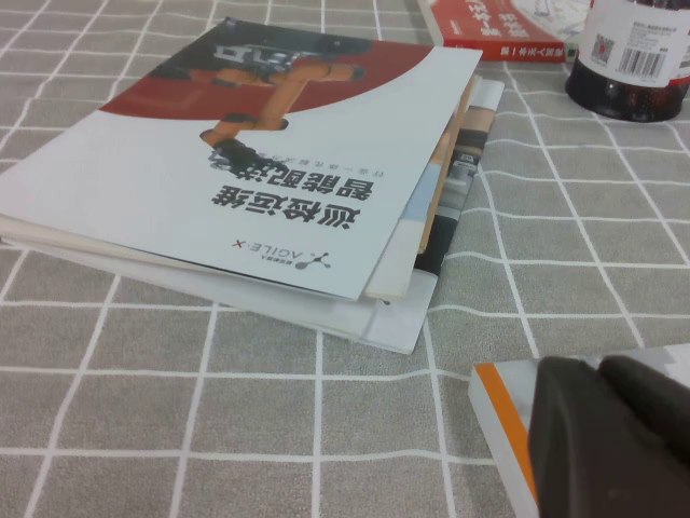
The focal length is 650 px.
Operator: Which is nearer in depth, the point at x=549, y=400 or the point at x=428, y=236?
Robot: The closer one is the point at x=549, y=400.
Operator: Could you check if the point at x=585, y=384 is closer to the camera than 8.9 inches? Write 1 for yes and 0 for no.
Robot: 1
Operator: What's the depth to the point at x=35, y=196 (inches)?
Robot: I'd say 14.0 inches.
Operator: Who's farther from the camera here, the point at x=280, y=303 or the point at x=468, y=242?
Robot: The point at x=468, y=242 is further.
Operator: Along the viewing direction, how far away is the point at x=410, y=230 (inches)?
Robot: It's roughly 12.8 inches from the lens.
